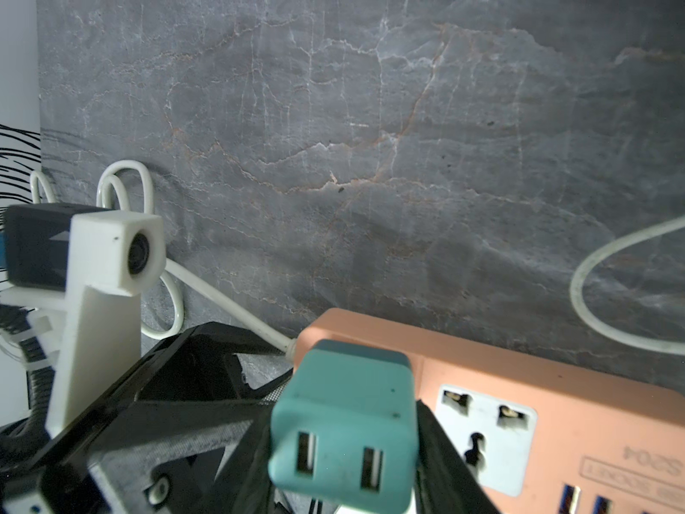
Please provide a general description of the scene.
A black gripper is positioned over a salmon-coloured power strip, with a teal block-shaped electrical adapter between its fingers. The strip rests on a grey, marble-patterned surface, and pale cables lie to the left and right. A white bracket carrying a small device with a lens is visible on the left.

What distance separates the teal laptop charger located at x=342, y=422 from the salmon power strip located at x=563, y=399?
Around 7.9 centimeters.

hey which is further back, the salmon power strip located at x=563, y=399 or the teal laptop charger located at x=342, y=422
It's the salmon power strip.

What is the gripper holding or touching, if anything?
A teal electrical adapter

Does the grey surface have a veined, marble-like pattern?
Yes, the grey surface has a veined, marble-like pattern.

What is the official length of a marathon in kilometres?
The official length of a marathon is 42.195 kilometres.

